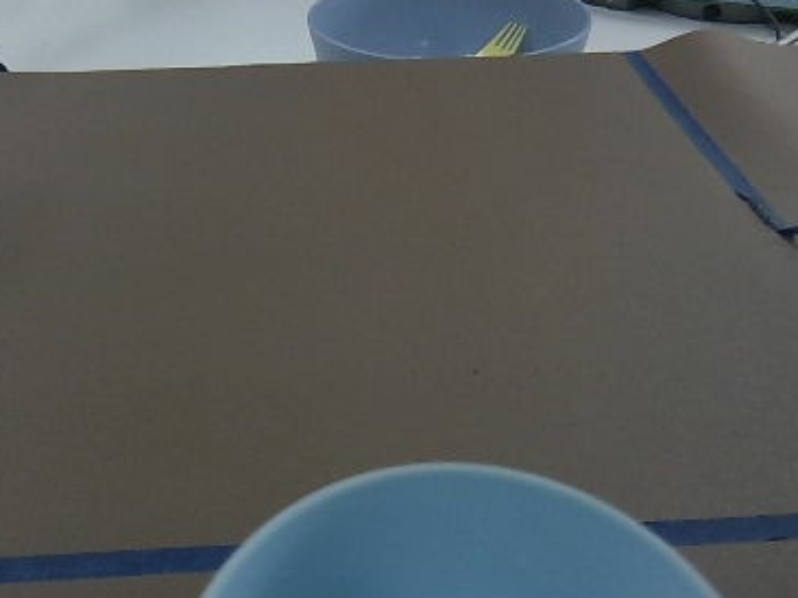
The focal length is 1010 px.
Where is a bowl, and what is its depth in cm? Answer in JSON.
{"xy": [419, 16], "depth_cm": 77.7}
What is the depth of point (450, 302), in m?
0.391
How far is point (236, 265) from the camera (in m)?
0.416
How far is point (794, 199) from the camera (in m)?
0.455
